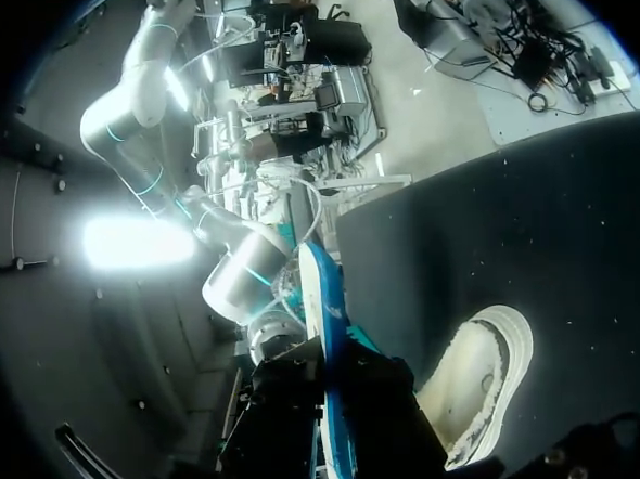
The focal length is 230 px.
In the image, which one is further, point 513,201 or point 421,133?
point 421,133

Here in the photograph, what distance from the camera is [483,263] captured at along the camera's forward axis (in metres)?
0.182

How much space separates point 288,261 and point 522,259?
34.8cm

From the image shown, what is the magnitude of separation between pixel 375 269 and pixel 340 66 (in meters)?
1.803

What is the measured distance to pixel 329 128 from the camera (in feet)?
6.600

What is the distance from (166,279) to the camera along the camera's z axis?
8.624ft

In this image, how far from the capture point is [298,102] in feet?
5.835

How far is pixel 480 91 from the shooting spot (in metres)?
0.613

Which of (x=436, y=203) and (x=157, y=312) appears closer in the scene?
(x=436, y=203)

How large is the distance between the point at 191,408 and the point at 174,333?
1.120 metres

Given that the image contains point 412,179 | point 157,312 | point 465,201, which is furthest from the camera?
point 157,312

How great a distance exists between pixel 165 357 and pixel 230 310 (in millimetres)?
2876

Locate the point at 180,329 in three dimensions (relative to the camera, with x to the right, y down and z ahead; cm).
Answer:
(-202.6, 125.9, 266.5)

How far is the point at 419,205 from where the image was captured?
281 millimetres

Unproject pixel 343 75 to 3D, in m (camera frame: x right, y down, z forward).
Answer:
(0.167, -1.320, 1.483)

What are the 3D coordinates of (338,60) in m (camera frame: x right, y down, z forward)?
(0.135, -1.511, 1.481)

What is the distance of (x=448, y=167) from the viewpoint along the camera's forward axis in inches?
40.04

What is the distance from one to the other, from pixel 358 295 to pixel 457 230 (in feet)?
1.415

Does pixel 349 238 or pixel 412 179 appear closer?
pixel 349 238

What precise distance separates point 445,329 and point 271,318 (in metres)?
0.258

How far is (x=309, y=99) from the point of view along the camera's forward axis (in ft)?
5.916

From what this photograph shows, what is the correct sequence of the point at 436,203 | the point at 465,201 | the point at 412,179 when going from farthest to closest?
the point at 412,179
the point at 436,203
the point at 465,201

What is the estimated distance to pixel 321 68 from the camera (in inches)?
67.13
